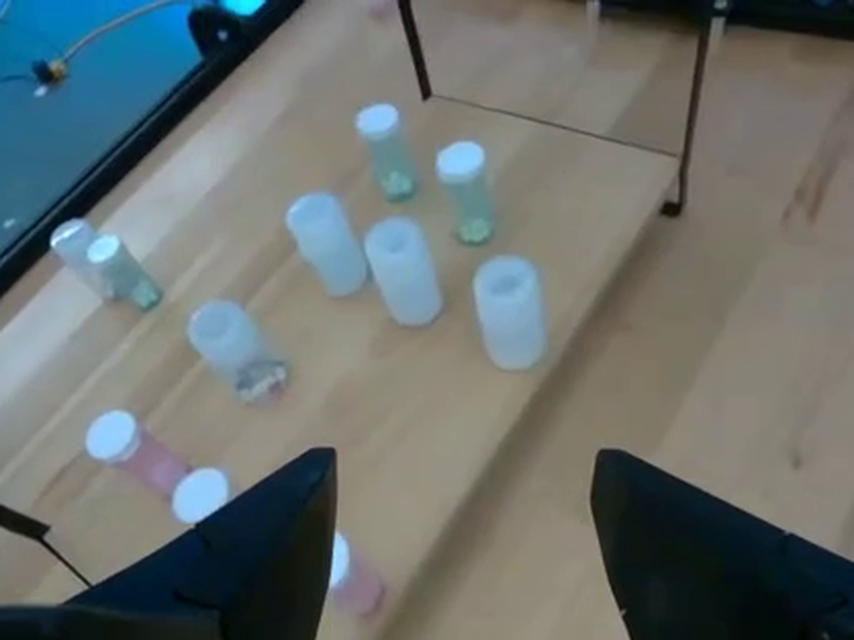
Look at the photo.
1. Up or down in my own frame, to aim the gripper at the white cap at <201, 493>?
down
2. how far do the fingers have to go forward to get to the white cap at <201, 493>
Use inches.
6.4
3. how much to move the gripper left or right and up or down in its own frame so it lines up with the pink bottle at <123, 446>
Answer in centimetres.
14.7 to the left / 8.7 down
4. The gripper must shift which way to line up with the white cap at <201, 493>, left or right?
left
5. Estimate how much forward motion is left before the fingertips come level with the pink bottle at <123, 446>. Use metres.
0.192
